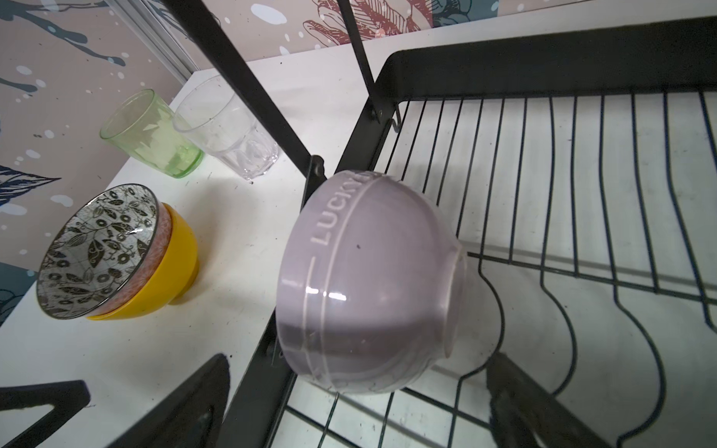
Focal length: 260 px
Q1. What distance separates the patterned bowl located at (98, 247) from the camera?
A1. 26.8 cm

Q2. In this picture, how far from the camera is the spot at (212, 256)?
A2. 29.5 cm

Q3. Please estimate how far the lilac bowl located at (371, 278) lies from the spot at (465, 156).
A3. 17.4 cm

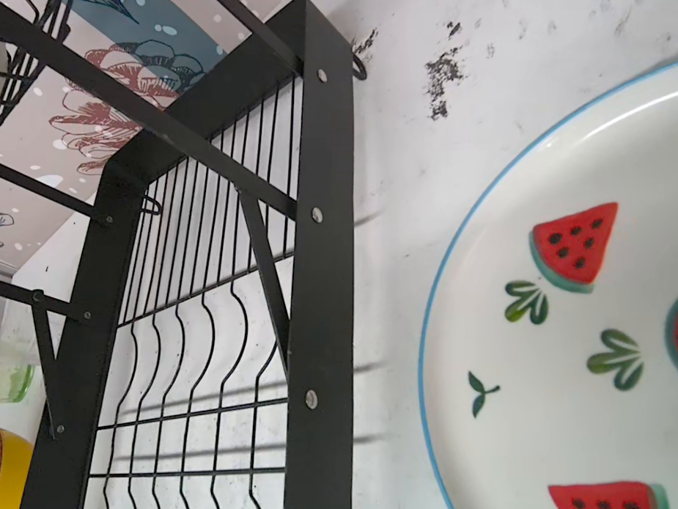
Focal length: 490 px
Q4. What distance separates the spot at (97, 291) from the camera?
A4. 43.3 cm

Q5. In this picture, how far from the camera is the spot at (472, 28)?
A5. 32.5 cm

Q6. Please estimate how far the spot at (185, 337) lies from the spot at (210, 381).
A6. 5.3 cm

